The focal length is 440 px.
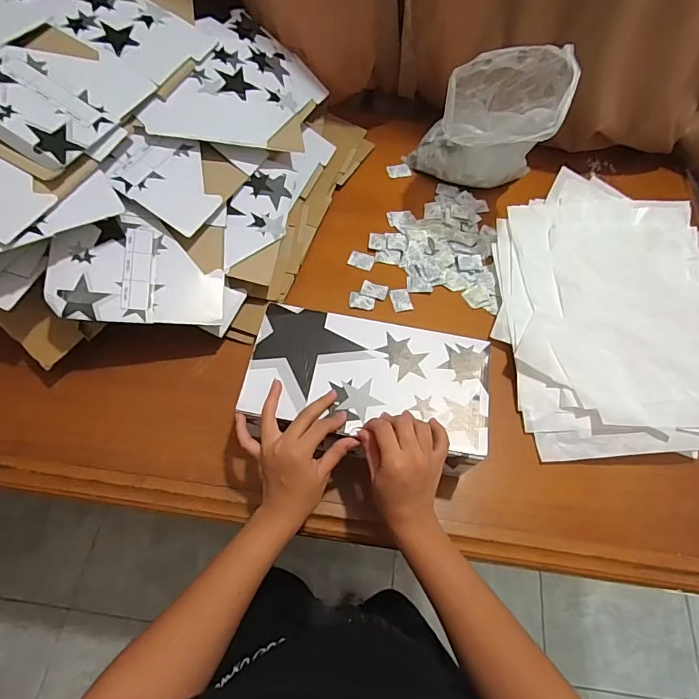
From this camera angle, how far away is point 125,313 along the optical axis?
547 millimetres

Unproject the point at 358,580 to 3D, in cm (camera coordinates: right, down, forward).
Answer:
(2.4, 61.7, 118.4)

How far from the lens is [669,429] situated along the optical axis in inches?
22.08

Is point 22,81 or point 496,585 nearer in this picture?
point 22,81

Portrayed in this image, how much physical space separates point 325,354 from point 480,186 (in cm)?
46.4

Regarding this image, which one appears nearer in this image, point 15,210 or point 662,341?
point 15,210

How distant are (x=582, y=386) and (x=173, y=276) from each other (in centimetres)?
55.9

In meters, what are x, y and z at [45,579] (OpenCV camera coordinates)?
(-0.859, 0.651, 1.252)

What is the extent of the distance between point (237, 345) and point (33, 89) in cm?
38.0

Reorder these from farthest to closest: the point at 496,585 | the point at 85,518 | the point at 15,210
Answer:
the point at 85,518 → the point at 496,585 → the point at 15,210

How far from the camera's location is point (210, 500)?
54.4 cm

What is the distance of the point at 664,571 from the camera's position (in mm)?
532

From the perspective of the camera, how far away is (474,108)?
72.1cm

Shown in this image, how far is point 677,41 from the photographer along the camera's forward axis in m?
0.636

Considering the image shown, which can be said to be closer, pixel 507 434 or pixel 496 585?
pixel 507 434

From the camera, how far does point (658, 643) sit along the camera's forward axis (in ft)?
3.815

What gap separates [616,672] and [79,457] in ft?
4.468

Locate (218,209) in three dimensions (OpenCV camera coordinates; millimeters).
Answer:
(-181, -193, 612)

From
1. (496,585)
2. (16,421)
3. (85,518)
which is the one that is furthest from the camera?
(85,518)

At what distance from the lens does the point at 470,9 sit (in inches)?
27.26

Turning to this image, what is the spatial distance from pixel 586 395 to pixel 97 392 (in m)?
0.655

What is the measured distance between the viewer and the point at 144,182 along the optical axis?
1.888ft

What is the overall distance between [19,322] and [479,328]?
0.642m
